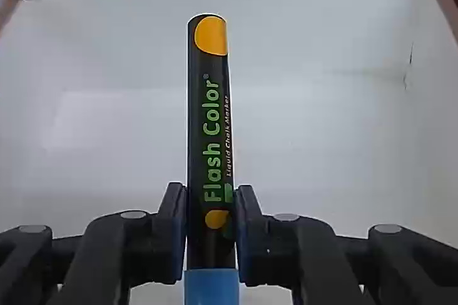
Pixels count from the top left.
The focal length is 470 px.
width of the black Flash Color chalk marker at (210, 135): 13 millimetres.
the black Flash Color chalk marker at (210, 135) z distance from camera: 136 millimetres.
